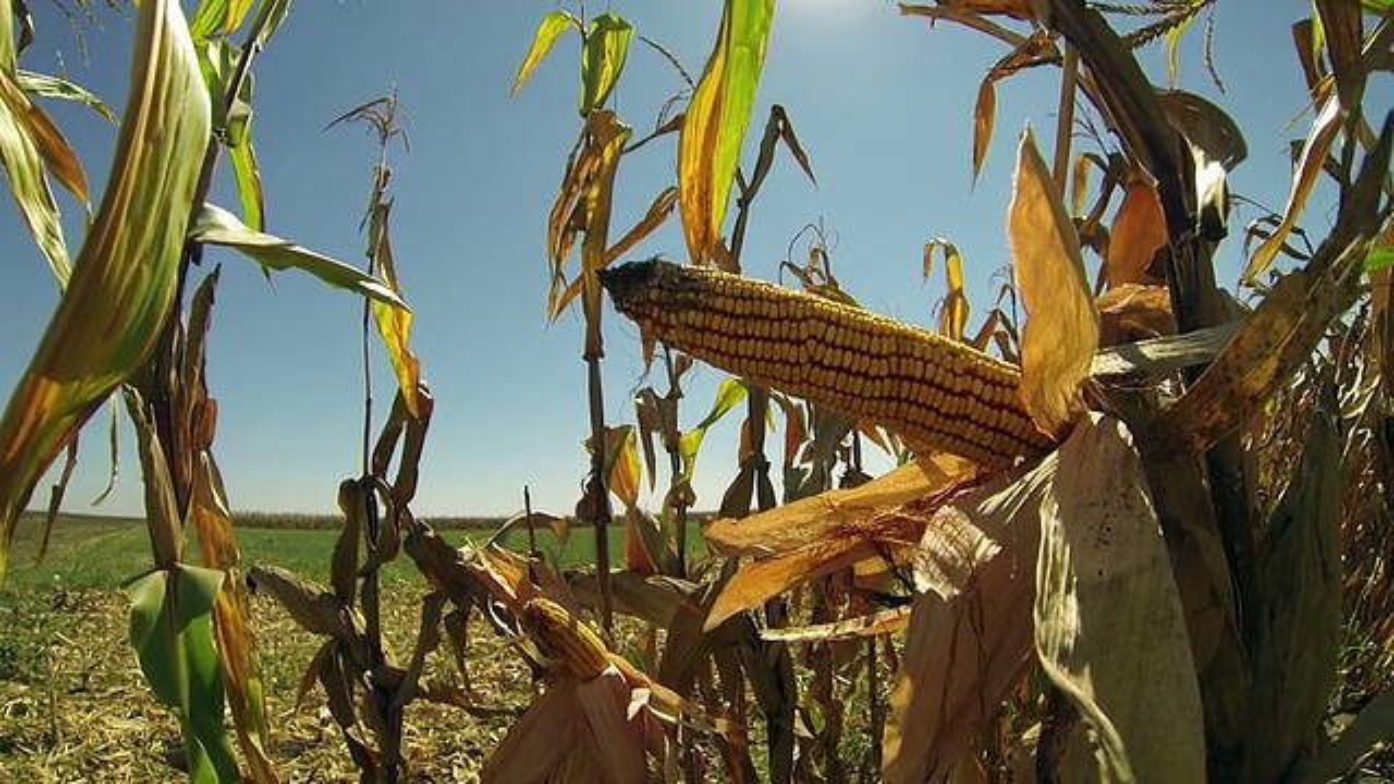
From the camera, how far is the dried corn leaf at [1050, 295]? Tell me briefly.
Depth: 45.6 cm.
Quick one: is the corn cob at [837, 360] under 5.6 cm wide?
yes
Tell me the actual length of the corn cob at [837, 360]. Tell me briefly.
Roughly 20.3 cm at its longest.
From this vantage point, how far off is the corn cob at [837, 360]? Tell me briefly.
49.5 cm.
